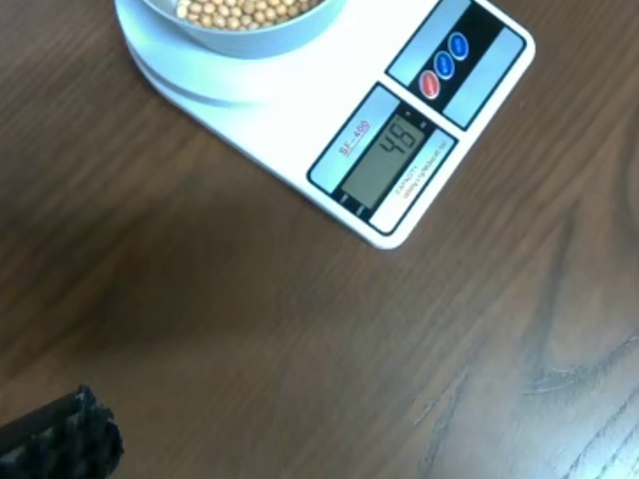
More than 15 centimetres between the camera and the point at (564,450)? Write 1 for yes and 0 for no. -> 1
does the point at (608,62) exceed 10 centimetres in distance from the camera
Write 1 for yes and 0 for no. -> 1
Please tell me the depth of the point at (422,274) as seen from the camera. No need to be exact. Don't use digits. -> Thirty-one centimetres.
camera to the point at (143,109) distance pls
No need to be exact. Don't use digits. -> Thirty-four centimetres.
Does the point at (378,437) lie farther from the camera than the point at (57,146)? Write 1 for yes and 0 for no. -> 0
